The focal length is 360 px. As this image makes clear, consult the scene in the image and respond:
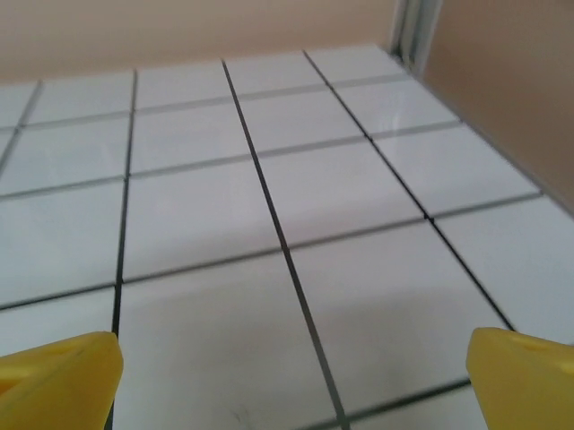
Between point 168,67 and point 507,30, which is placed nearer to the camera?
point 507,30

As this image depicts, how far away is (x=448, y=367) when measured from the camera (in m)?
0.168

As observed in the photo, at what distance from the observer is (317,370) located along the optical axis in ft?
0.552

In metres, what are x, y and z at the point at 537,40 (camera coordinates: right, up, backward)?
(0.226, 0.160, -0.315)

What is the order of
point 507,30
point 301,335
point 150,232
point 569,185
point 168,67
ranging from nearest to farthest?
point 301,335
point 150,232
point 569,185
point 507,30
point 168,67

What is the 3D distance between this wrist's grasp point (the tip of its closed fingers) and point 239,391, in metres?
0.086

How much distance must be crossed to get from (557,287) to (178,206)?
239mm

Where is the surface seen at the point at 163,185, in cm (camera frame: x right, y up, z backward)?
(-9.1, 2.4, -26.3)

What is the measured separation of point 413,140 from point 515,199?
93 millimetres

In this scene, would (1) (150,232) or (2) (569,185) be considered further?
(2) (569,185)

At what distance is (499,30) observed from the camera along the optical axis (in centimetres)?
35.3

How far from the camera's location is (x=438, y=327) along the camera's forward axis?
183 mm

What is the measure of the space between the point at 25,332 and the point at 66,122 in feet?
0.722

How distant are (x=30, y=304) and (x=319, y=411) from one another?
16.6 centimetres

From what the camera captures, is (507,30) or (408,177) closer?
(408,177)

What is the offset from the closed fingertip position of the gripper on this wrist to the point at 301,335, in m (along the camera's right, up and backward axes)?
(0.006, -0.025, -0.088)

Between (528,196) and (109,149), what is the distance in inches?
12.92

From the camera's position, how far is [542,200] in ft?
0.818

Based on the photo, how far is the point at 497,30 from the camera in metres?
0.355

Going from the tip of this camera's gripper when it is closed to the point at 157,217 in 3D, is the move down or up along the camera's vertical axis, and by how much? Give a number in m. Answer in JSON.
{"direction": "up", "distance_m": 0.035}

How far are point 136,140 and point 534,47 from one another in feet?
1.201

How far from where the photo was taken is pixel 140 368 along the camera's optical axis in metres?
0.169

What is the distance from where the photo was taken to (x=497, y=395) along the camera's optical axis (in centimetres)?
8.1

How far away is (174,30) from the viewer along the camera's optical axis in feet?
1.357

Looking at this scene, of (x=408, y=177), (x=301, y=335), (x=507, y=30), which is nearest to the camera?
(x=301, y=335)

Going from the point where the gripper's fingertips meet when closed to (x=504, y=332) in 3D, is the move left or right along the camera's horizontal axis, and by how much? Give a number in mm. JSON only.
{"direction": "right", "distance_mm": 49}

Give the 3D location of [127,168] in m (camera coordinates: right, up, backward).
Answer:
(-0.125, 0.039, -0.278)
